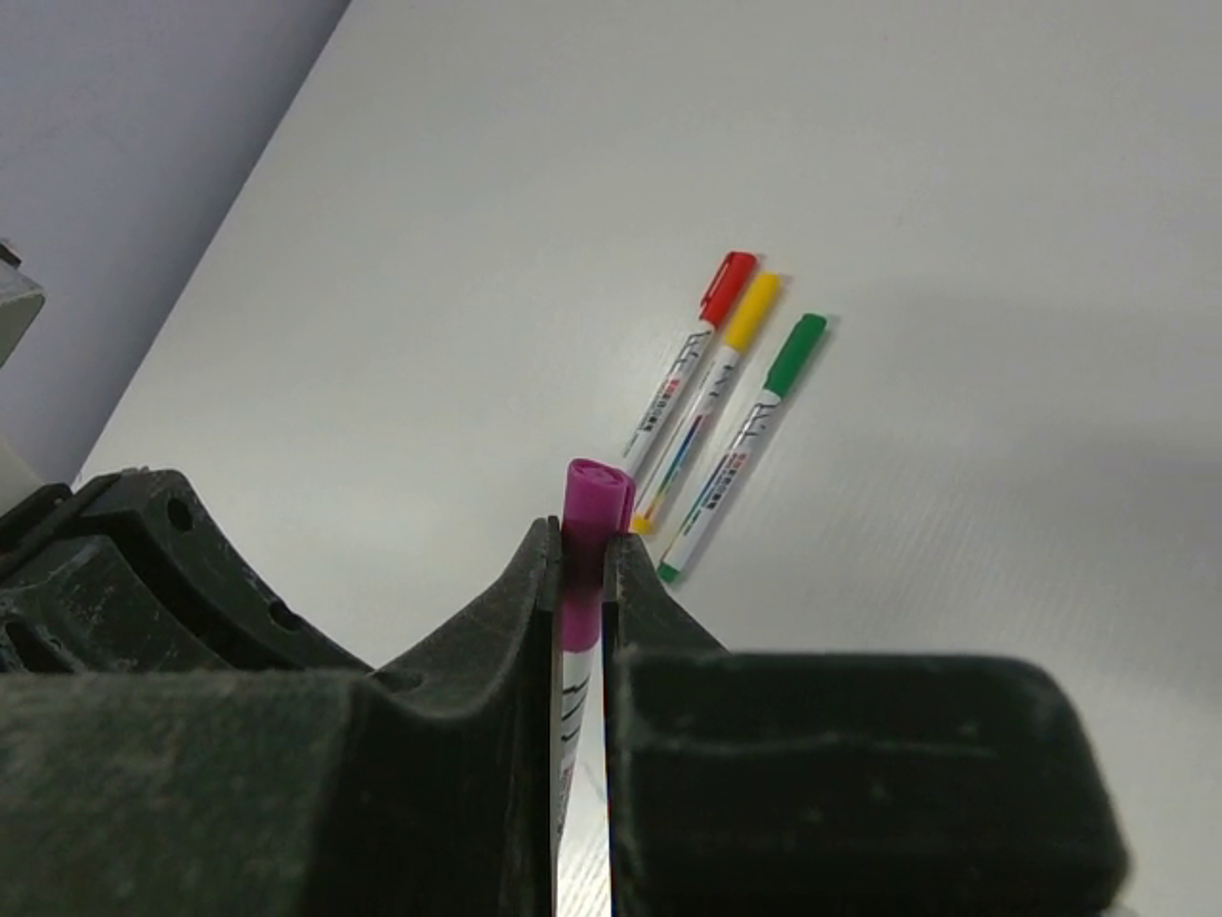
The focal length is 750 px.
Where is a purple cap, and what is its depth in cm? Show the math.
Pixel: (600, 491)
Edge pixels: (581, 650), (603, 464)
Size in the image = √((603 − 581)² + (650 − 464)²) = 187 px
Actual size ≈ 3.7 cm
Distance = focal length × actual size ÷ size in the image = 750 × 3.7 ÷ 187 = 14.8 cm
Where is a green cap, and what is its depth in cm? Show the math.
Pixel: (799, 344)
Edge pixels: (773, 390), (816, 316)
Size in the image = √((816 − 773)² + (390 − 316)²) = 86 px
Actual size ≈ 4.0 cm
Distance = focal length × actual size ÷ size in the image = 750 × 4.0 ÷ 86 = 34.9 cm
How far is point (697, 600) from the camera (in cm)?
33.7
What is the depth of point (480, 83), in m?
0.531
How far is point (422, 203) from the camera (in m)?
0.518
